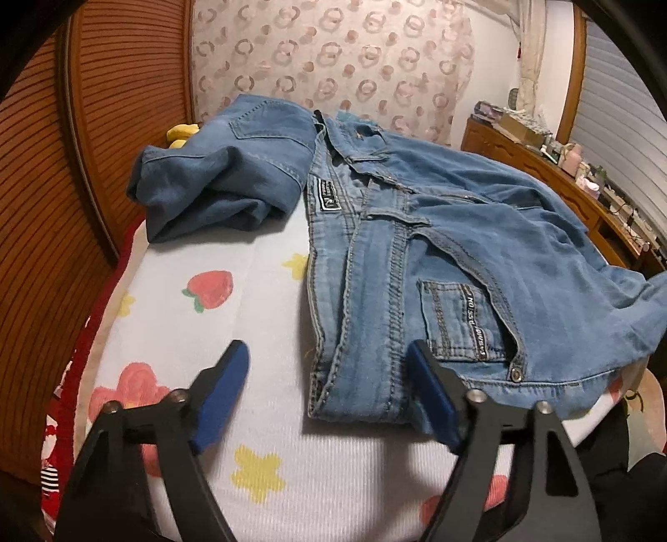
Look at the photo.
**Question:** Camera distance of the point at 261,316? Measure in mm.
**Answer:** 148

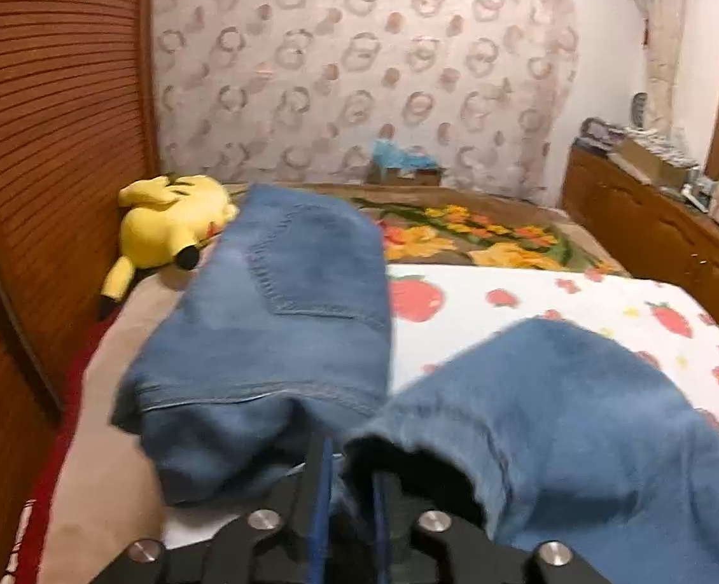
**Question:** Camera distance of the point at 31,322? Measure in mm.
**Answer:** 494

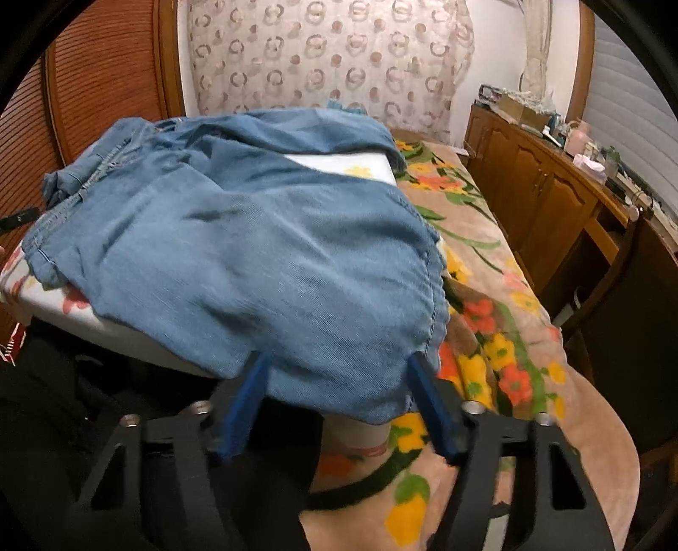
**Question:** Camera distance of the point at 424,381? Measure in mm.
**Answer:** 87

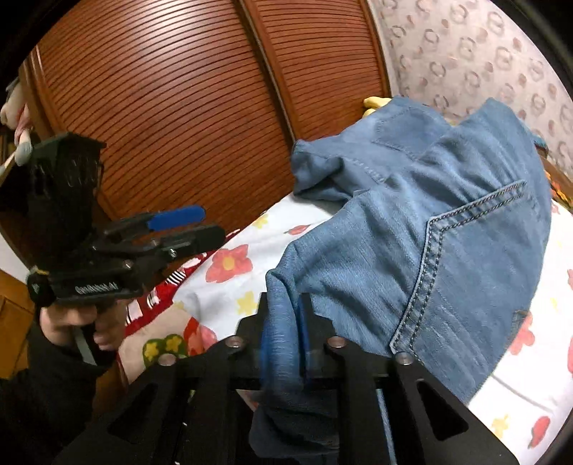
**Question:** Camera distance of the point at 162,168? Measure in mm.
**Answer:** 618

